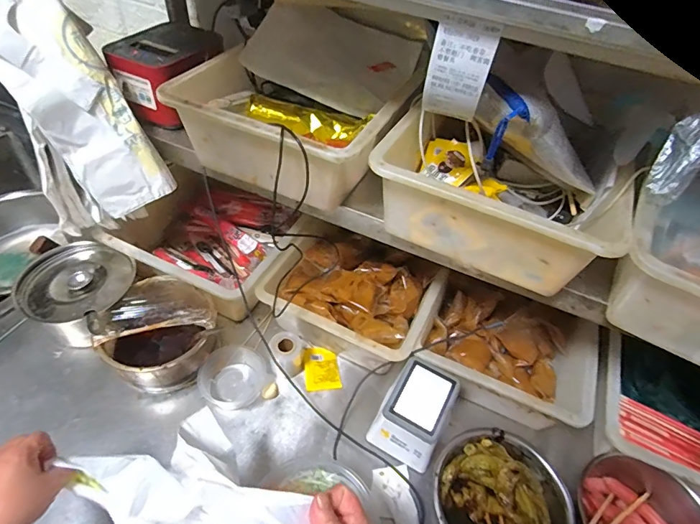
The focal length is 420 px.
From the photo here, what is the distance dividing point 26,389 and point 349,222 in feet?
1.881

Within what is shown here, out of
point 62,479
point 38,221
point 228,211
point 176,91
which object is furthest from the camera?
point 38,221

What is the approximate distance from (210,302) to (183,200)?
11.27 inches

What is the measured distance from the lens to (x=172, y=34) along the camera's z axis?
69.5 centimetres

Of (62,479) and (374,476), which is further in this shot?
(374,476)

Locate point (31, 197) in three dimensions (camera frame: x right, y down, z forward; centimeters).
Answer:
(-88.8, -18.1, 116.7)

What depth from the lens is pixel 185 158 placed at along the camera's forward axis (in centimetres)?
64.8

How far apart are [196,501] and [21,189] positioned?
1.213 meters

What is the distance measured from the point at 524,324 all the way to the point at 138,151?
67.8cm

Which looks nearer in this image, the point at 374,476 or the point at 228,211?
the point at 374,476

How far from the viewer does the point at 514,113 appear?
0.407 metres

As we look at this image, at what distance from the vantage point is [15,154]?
117.0 cm

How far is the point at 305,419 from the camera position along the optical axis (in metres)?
0.673

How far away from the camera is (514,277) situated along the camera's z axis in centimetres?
48.8

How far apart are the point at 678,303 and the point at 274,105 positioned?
0.545 meters

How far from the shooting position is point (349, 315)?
71.3cm

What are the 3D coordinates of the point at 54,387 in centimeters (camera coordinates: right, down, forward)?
(-47.0, 20.0, 66.7)

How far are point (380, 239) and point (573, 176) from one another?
0.813 feet

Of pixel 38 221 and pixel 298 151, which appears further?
pixel 38 221

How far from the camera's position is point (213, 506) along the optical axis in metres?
0.401

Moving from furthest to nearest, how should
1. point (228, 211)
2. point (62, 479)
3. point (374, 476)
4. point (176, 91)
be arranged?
point (228, 211) > point (374, 476) > point (176, 91) > point (62, 479)

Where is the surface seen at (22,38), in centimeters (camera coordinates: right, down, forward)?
(-39.7, -27.2, 50.8)

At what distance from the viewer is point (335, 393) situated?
701mm
